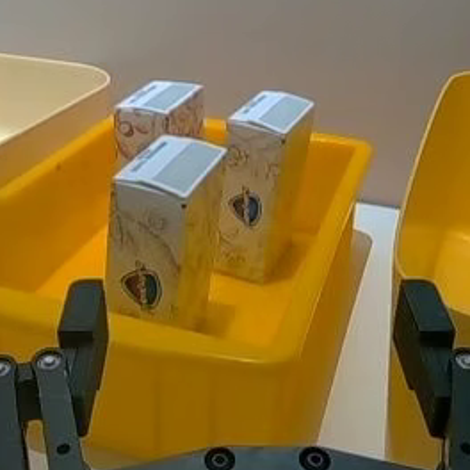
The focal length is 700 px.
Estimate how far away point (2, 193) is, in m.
0.368
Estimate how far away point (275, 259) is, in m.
0.424
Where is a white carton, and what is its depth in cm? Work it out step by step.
Position in the image: (267, 130)
Edge pixels: (242, 277), (275, 93)
Size in pixels = √((275 - 242)² + (277 - 93)²) = 187 px
Physical size ≈ 11.0 cm
Distance from the camera = focal length × physical size / size in pixels = 700 × 11.0 / 187 = 41.2 cm
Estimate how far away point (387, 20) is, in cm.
48.4
